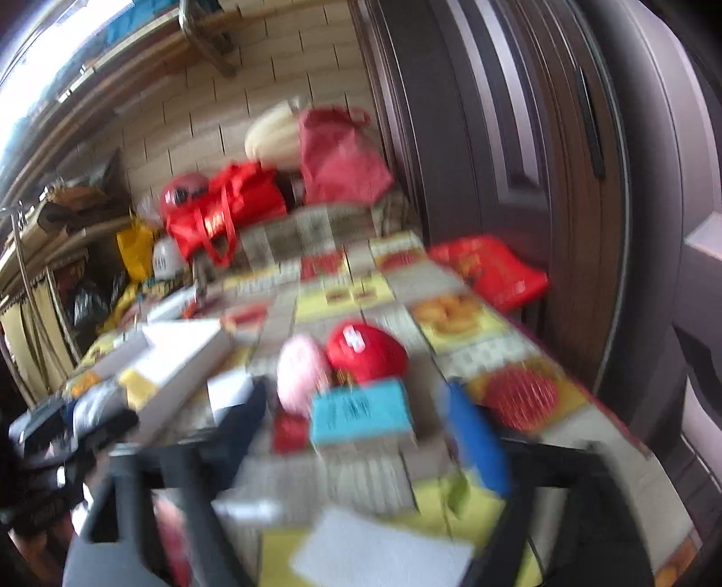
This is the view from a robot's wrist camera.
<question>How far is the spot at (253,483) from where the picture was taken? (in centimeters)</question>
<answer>17 cm</answer>
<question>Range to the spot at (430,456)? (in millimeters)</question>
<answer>173 mm</answer>
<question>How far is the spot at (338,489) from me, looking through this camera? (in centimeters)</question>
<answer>16 cm</answer>
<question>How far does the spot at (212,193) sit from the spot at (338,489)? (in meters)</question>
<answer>0.88 m</answer>
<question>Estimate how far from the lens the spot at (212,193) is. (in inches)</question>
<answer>29 in</answer>
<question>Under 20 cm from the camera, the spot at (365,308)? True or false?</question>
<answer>false</answer>
